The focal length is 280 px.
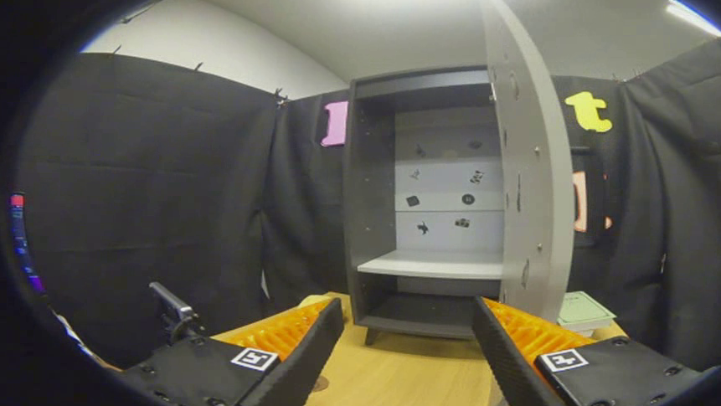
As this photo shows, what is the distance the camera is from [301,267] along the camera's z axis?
105.2 cm

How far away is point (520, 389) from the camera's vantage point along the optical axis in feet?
0.196

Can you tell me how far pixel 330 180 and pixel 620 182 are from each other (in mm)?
1220

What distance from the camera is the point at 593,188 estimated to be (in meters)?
0.754

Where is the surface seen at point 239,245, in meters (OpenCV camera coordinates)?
(-0.583, 0.220, 1.168)

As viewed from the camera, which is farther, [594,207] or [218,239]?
[218,239]

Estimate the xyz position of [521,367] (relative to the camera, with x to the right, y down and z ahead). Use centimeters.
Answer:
(5.3, 6.7, 6.5)

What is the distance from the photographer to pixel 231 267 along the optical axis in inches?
45.51

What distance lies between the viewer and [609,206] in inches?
28.12

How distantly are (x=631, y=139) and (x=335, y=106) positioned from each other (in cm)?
136.7

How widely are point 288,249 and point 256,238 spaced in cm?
19.9

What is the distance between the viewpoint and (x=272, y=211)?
116.0 cm

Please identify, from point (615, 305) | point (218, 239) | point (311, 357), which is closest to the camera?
point (311, 357)

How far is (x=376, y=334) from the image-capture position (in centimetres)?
71.0

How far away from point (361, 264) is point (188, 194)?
1.007 m

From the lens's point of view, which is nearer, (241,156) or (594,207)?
(594,207)

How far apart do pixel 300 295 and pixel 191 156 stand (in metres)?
0.974

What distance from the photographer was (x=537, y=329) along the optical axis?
0.091 metres

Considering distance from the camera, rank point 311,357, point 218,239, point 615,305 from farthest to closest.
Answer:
1. point 218,239
2. point 615,305
3. point 311,357

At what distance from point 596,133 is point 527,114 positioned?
1017 mm

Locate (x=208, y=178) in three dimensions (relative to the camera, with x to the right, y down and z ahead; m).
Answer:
(-0.818, -0.146, 1.258)

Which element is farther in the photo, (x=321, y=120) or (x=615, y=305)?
(x=321, y=120)

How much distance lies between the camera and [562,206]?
133mm
